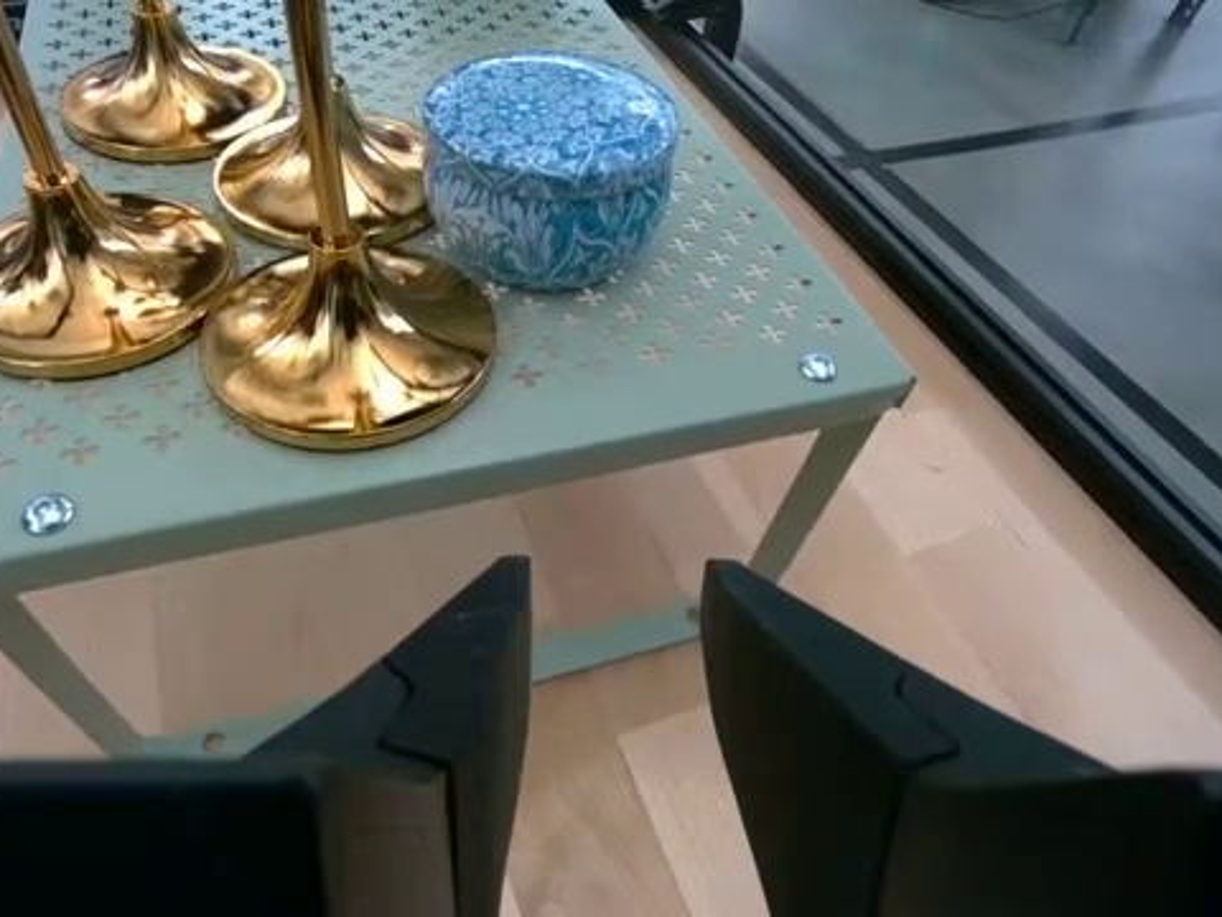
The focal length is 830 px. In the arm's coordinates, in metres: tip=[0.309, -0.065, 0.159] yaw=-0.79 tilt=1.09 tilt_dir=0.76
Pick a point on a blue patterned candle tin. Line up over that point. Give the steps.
Blue patterned candle tin: at (556, 166)
Spot straight below the gripper: (557, 915)
Gap right in the picture ≈ -0.010 m
Gap up in the picture ≈ 0.110 m
Picture right, in the arm's axes = (cos(yaw), sin(yaw)) = (cos(-0.79), sin(-0.79)) = (0.704, -0.710)
Picture up, in the arm's axes = (-sin(yaw), cos(yaw)) = (0.710, 0.704)
Move = gap right × picture right + gap up × picture up = -0.010 × (0.704, -0.710) + 0.110 × (0.710, 0.704) = (0.071, 0.085) m
Goal = tip + move = (0.309, -0.065) + (0.071, 0.085) = (0.380, 0.020) m
Length of the move = √(0.071² + 0.085²) = 0.111 m
Lined up before the move (within 0.02 m)? 0.111 ≥ 0.02, so no
